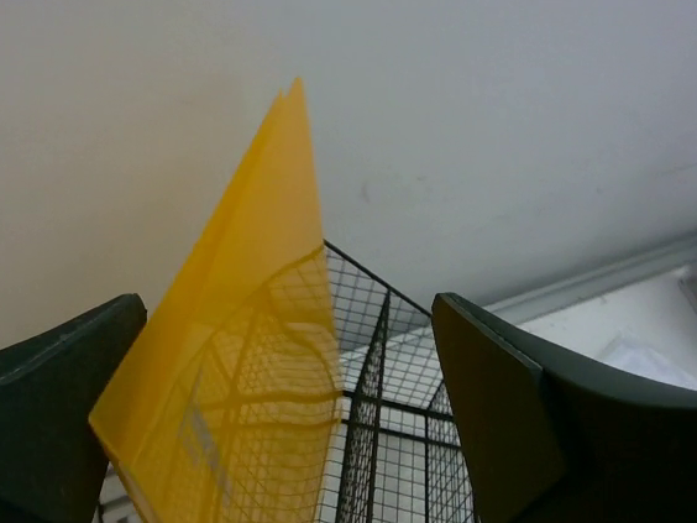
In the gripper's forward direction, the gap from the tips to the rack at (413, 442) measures 7.7 cm.
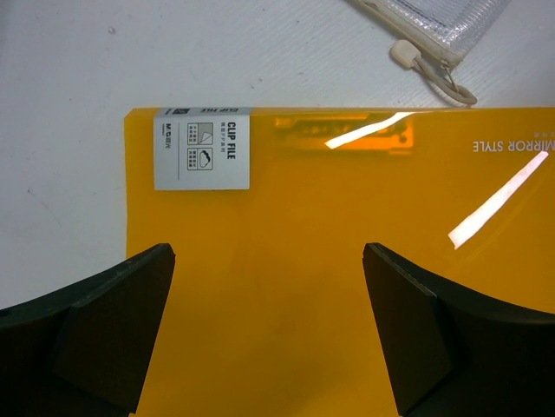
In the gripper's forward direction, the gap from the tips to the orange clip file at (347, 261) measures 4.2 cm.
